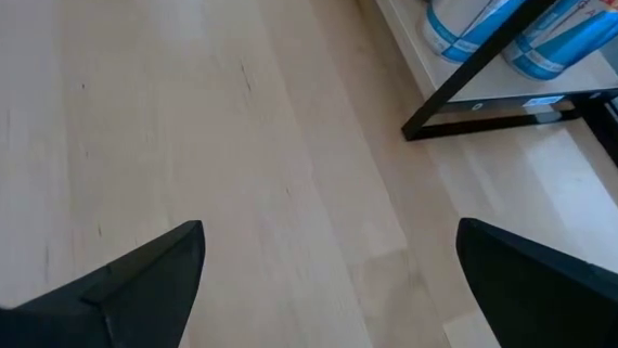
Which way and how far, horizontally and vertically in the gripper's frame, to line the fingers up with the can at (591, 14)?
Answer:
right: 16.8 cm, up: 7.4 cm
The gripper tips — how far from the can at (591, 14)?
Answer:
22.9 cm
